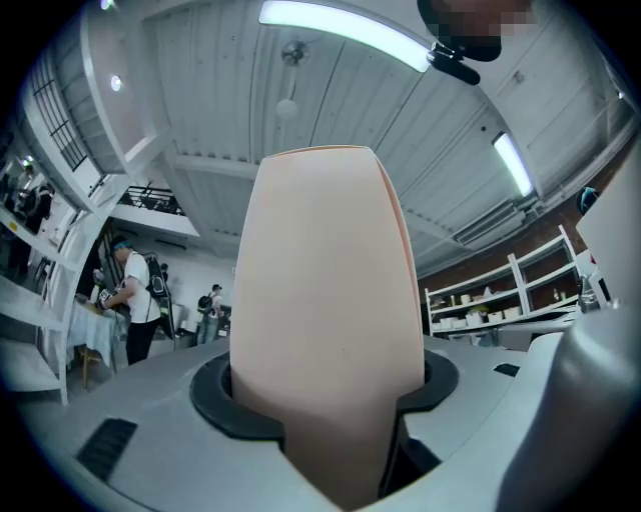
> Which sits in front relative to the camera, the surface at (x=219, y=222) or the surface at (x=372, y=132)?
surface at (x=372, y=132)
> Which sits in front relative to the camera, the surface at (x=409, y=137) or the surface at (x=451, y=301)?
surface at (x=409, y=137)
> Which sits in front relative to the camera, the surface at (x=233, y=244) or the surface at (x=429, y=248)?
surface at (x=429, y=248)
